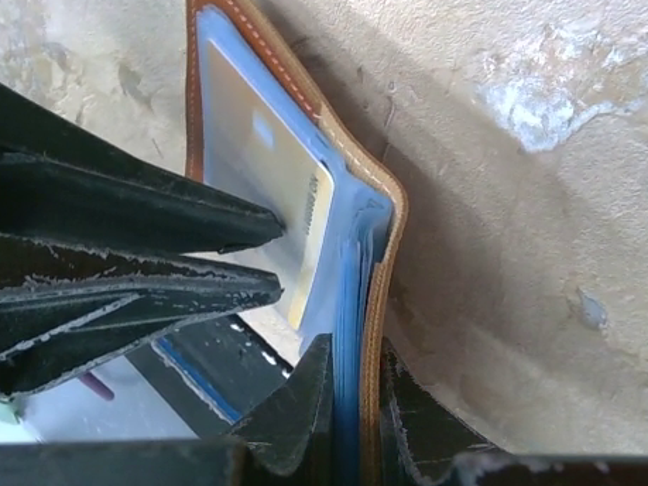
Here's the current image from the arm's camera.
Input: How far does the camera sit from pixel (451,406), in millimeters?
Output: 169
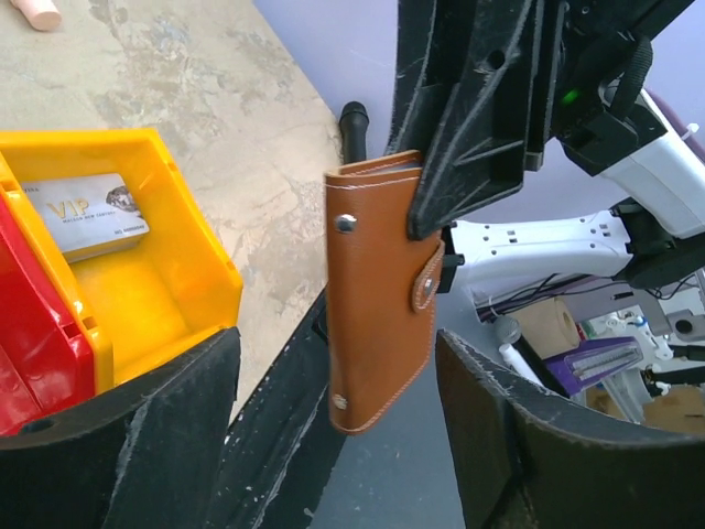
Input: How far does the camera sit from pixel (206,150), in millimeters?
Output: 471
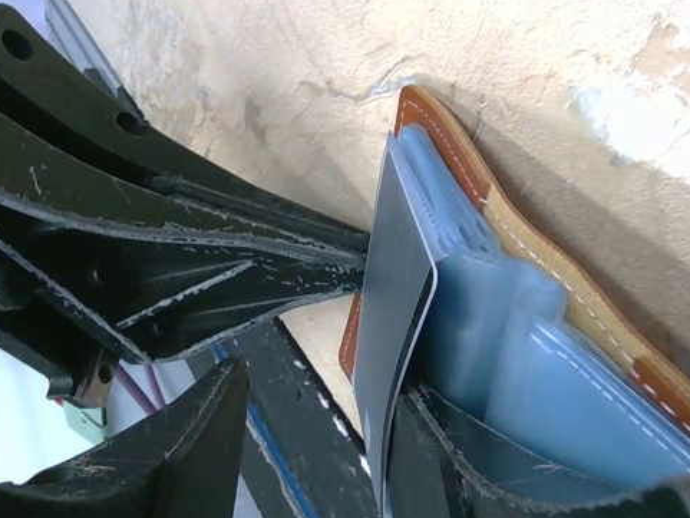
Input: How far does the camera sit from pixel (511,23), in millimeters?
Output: 128
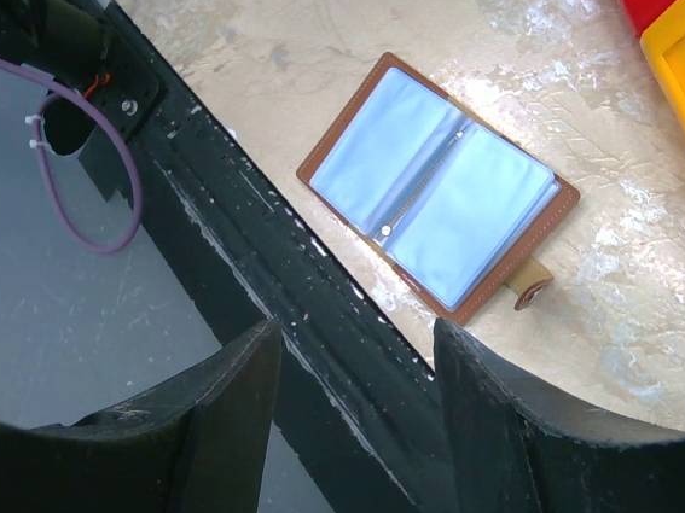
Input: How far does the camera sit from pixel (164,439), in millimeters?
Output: 63
